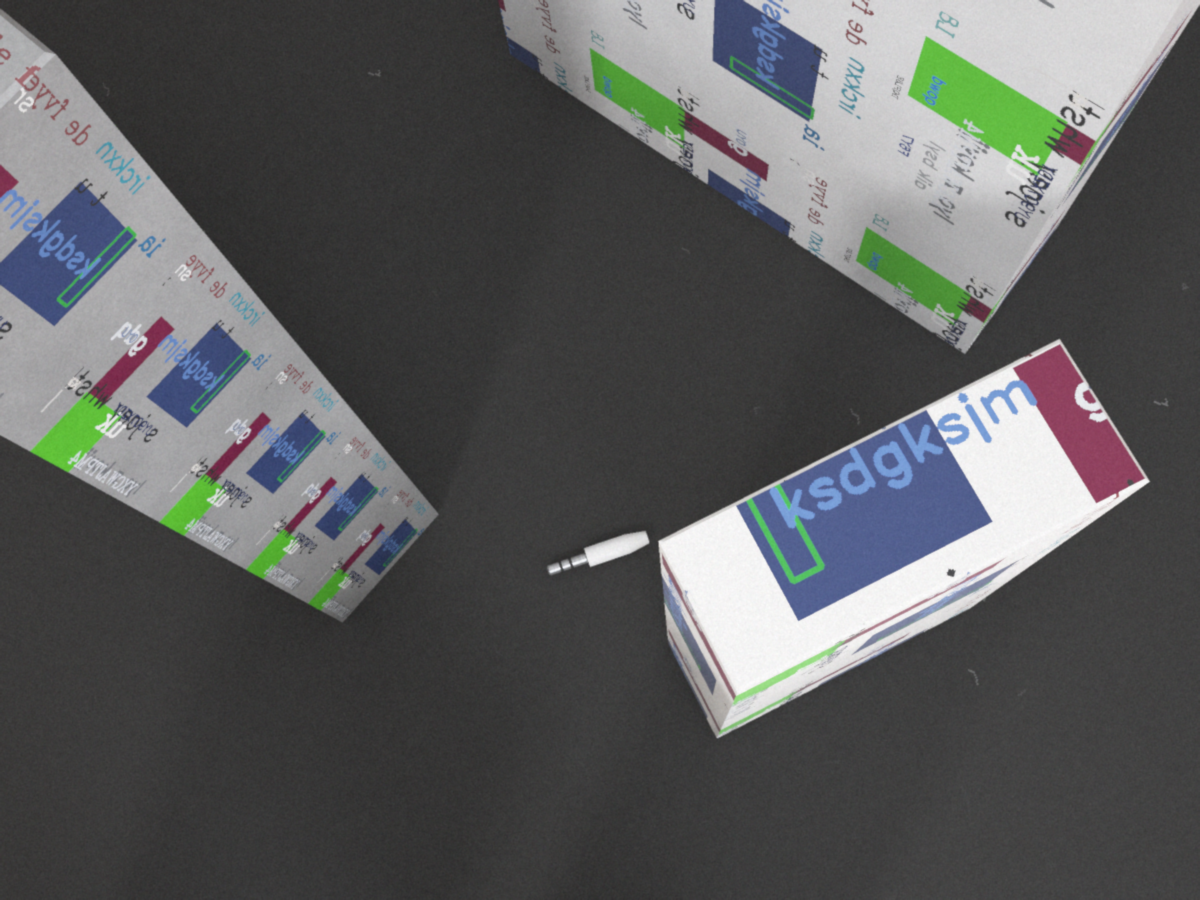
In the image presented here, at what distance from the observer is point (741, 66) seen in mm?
405

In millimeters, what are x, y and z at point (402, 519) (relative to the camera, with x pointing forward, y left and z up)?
(442, 64, -22)

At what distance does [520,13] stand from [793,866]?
0.30 metres

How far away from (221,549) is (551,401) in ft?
0.54

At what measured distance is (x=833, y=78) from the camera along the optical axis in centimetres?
37.7

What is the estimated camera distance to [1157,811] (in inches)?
17.05

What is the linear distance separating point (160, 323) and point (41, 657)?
0.26 m

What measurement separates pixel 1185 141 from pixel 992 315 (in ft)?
0.33

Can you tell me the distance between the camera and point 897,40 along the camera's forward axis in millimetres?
342

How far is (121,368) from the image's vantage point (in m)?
0.25

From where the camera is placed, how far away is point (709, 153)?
1.550ft

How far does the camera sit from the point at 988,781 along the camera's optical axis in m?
0.44

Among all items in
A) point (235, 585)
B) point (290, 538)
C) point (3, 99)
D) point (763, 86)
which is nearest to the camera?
point (3, 99)

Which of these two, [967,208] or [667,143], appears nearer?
[967,208]

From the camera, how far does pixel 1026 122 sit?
33.5cm

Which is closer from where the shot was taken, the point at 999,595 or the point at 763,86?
the point at 763,86

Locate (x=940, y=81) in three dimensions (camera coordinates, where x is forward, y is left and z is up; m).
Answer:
(0.345, -0.086, 0.093)
